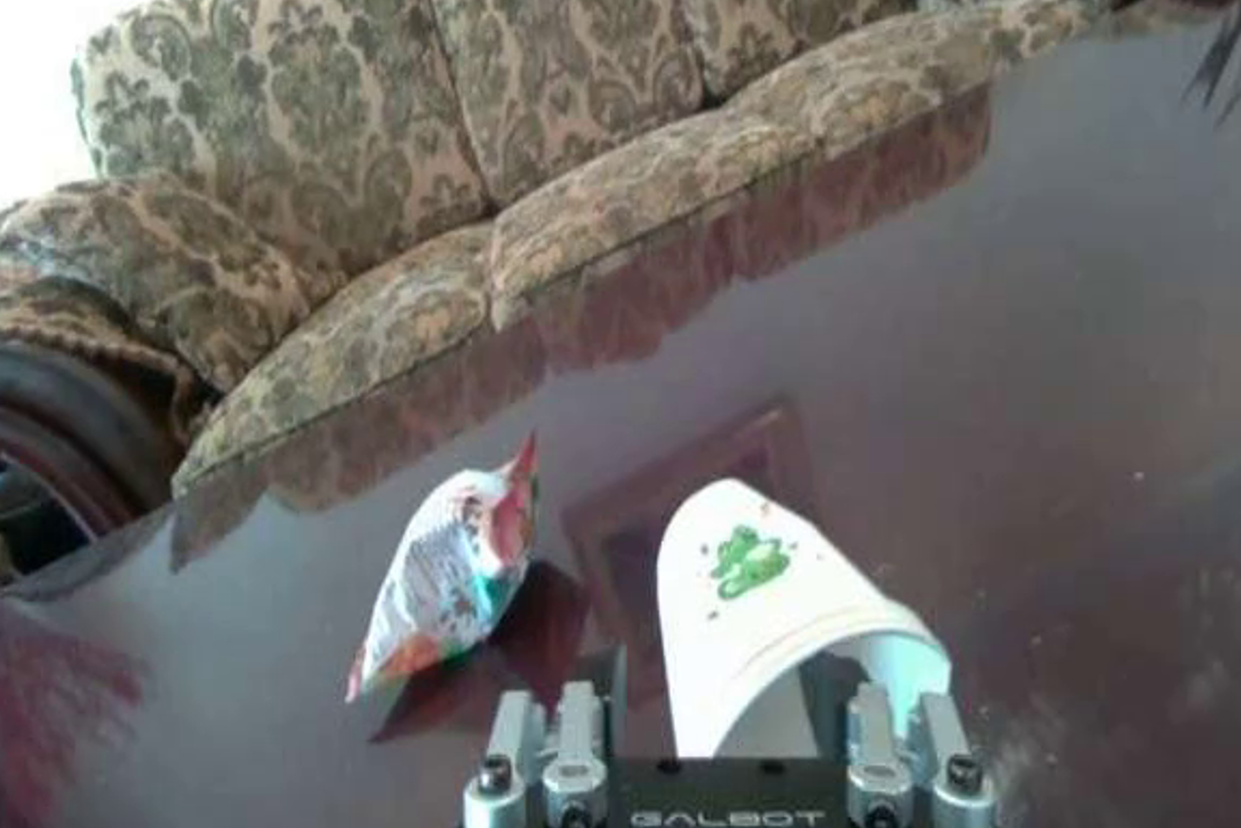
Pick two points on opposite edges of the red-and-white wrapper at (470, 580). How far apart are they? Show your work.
Real size ≈ 5.6 cm
Opposite edges: (398, 550), (511, 598)
Size in pixels = √((511 - 398)² + (598 - 550)²) = 123 px
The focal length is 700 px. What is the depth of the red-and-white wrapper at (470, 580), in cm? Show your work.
Distance = focal length × real size / size in pixels = 700 × 5.6 / 123 = 31.9 cm
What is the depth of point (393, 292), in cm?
122.9
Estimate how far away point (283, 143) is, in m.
1.500
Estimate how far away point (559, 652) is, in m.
0.335
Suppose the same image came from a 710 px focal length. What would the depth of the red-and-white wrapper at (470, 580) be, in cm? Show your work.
Distance = focal length × real size / size in pixels = 710 × 5.6 / 123 = 32.3 cm
